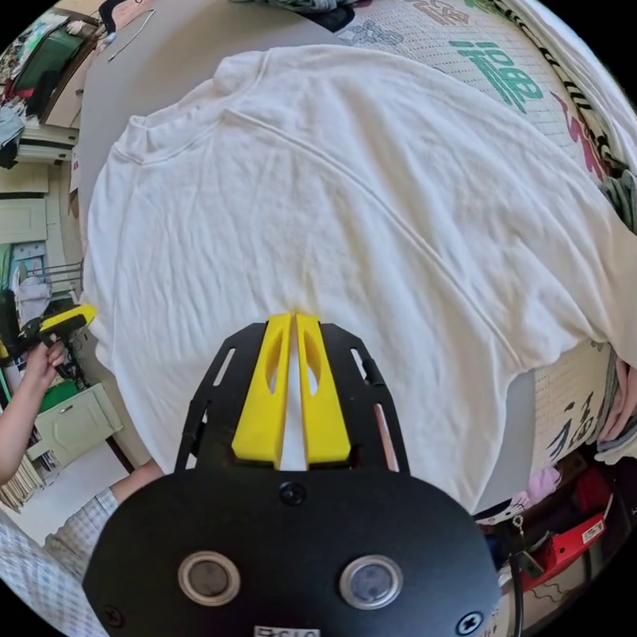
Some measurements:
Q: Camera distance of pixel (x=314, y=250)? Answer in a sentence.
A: In this image, the depth of pixel (x=314, y=250) is roughly 15.4cm.
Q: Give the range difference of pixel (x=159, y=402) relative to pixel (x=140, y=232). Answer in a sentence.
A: The camera's distance to pixel (x=159, y=402) is greater than its distance to pixel (x=140, y=232) by 5.2cm.
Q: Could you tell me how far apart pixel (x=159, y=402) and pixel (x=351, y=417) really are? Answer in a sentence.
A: In the real scene, pixel (x=159, y=402) and pixel (x=351, y=417) are separated by 28.6cm, point to point.
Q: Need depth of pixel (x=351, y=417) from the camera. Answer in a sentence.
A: Pixel (x=351, y=417) is at a depth of 6.9cm.
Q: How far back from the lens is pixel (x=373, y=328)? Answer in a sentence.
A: In this image, the depth of pixel (x=373, y=328) is roughly 15.7cm.
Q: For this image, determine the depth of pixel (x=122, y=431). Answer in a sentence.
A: Pixel (x=122, y=431) lies at roughly 123.0cm from the camera.
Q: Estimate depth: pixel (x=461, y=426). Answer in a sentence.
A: The distance from the camera to pixel (x=461, y=426) is 15.7cm.
